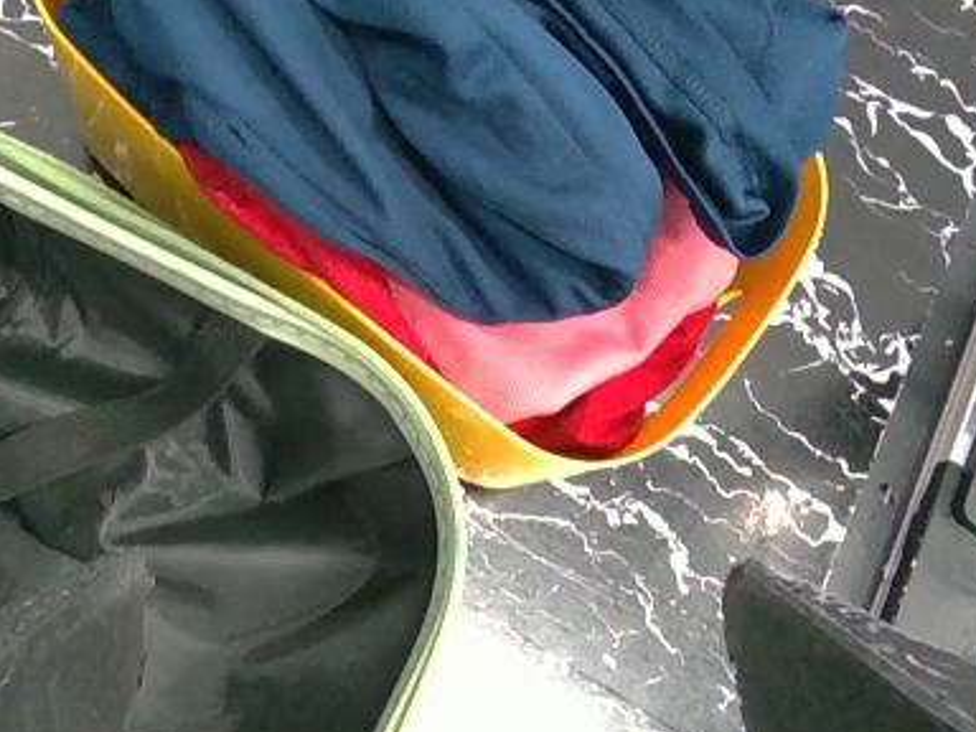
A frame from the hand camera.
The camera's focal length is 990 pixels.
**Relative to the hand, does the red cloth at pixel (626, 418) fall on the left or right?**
right

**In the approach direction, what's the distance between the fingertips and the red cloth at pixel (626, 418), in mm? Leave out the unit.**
183

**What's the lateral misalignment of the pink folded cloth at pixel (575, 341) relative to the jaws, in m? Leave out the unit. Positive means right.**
+0.049

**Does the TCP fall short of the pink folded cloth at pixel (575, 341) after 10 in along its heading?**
No

